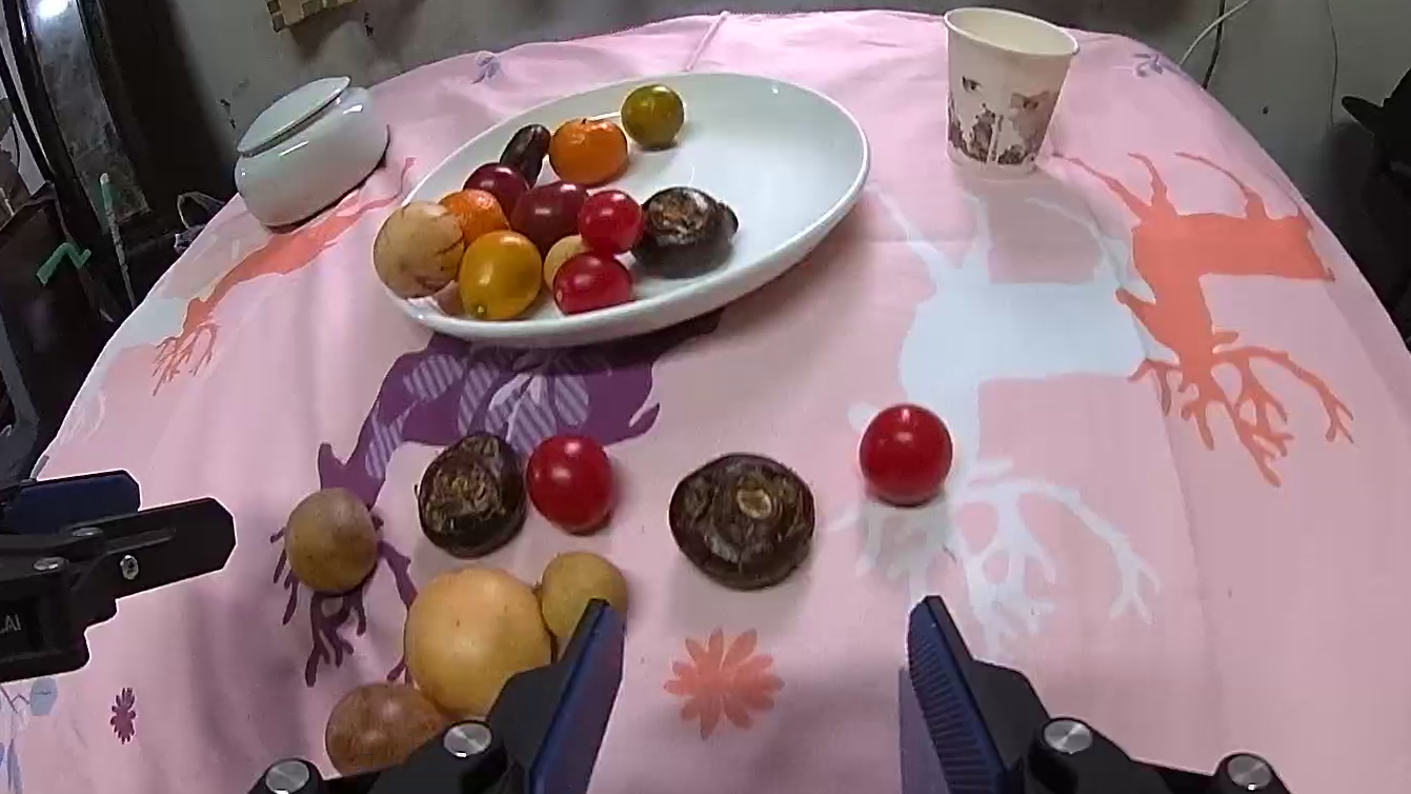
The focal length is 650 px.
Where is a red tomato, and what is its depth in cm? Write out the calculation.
Position in the image: (903, 448)
Endpoints: (905, 404), (905, 504)
Apparent size = 504 − 404 = 100 px
Physical size ≈ 3.1 cm
Distance from the camera = focal length × physical size / apparent size = 650 × 3.1 / 100 = 20.1 cm
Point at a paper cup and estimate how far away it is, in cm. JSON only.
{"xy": [1008, 62], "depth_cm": 25.8}
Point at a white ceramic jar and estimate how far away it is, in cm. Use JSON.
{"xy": [318, 138], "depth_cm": 35.6}
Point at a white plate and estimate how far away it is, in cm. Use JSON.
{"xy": [780, 153], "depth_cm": 33.7}
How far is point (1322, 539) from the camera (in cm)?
17.2
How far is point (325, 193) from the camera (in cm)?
38.5
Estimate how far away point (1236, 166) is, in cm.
30.2
